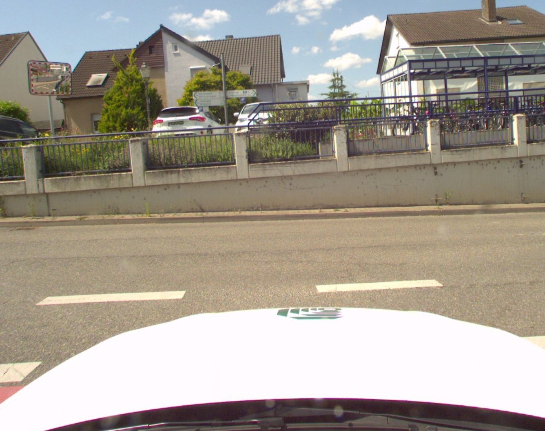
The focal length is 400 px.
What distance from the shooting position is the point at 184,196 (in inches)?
405

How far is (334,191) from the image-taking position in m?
10.4

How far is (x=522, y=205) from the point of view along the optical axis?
33.8 feet

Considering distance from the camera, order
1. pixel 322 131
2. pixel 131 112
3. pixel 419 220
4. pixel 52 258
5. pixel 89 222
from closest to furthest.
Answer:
pixel 52 258 → pixel 419 220 → pixel 89 222 → pixel 322 131 → pixel 131 112

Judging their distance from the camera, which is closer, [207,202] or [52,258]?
[52,258]

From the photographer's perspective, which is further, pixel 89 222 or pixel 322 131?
pixel 322 131

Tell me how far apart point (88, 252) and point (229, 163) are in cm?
430

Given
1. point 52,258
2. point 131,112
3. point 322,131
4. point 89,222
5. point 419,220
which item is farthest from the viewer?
point 131,112

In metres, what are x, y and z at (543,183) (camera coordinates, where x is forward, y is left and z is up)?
(10.60, -7.68, 0.87)

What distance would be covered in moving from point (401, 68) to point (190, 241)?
9.70 meters

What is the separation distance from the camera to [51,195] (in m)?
10.3

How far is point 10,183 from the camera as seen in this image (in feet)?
33.2

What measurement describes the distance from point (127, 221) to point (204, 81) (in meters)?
15.5

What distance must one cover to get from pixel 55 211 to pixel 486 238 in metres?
9.83

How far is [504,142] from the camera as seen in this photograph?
10379mm

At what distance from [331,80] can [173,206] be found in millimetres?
45300

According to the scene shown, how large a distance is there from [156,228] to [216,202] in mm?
1720

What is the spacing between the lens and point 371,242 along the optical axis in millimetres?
7043

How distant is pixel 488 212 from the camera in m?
10.1

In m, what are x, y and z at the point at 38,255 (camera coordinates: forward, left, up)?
(6.84, 3.72, -0.58)

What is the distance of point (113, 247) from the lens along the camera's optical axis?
23.9 feet

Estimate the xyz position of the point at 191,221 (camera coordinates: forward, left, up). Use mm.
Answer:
(9861, 1917, -100)
